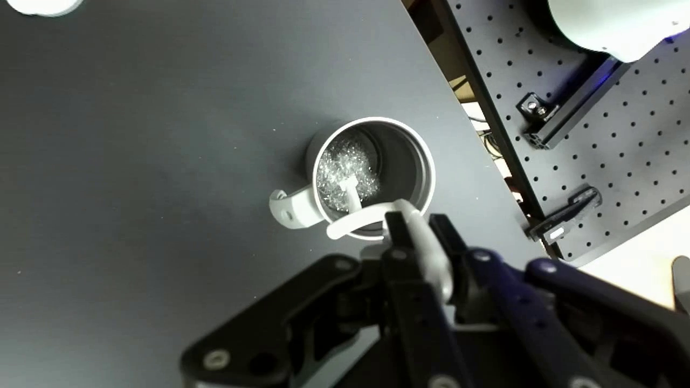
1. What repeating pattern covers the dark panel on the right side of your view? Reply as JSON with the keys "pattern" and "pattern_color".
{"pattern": "rows of small round holes", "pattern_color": "black"}
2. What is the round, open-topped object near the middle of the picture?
A mug
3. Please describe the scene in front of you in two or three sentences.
A light-coloured metallic mug stands on a dark grey table, with a pale, curved tool reaching into it and shiny speckles visible inside. My black gripper comes in from the bottom of the view. On the right, beyond the table's edge, there is a dark board full of small holes with black brackets and a white object on it.
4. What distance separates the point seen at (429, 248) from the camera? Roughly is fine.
138 mm
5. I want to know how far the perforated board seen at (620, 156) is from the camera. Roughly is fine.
535 mm
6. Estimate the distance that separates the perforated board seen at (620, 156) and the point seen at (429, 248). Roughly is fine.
529 mm
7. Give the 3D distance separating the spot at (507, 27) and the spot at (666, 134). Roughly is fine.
269 mm
